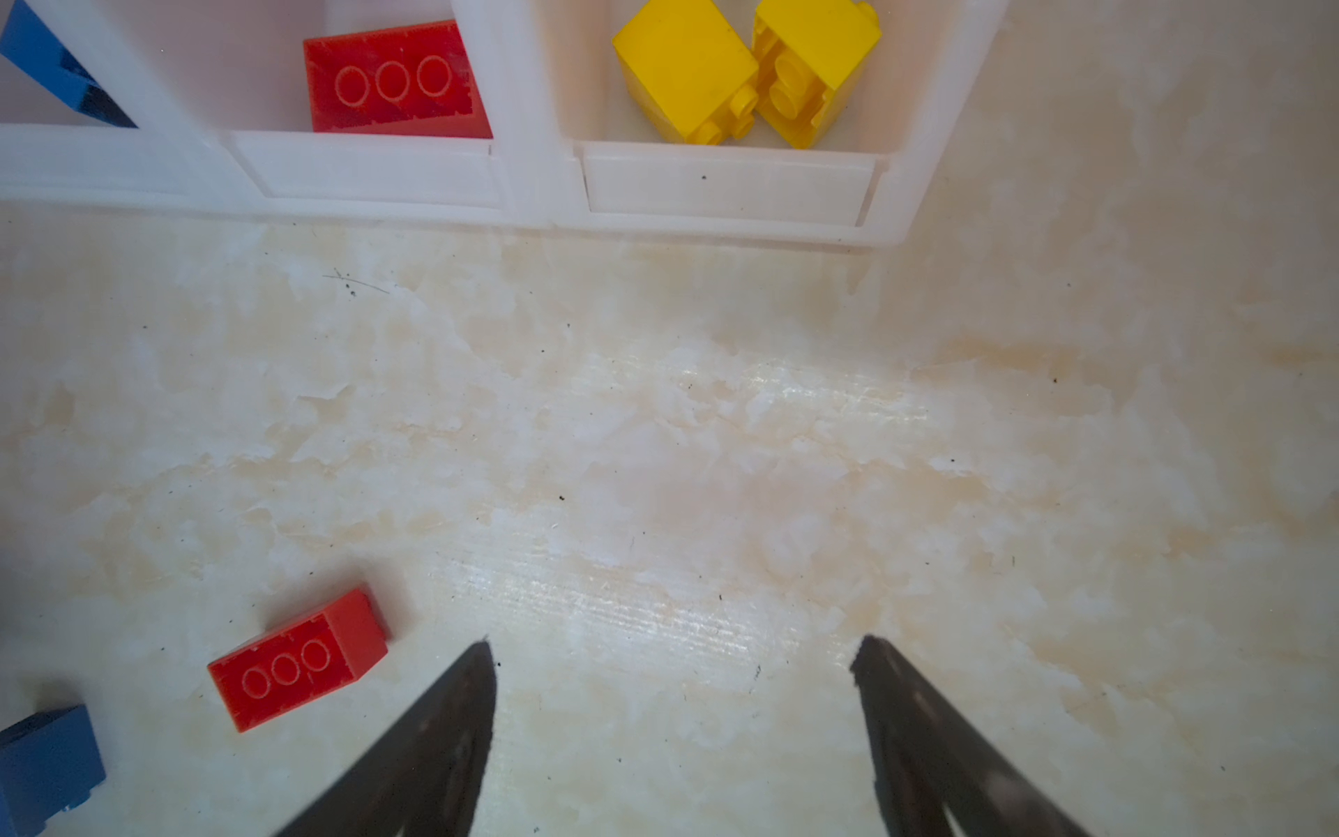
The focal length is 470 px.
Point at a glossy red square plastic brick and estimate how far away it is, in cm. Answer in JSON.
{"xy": [309, 658], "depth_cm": 20.0}
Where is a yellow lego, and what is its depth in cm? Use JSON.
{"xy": [690, 68], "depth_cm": 15.2}
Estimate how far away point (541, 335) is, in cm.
20.0
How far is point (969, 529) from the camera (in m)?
0.19
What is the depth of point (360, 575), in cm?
21.8
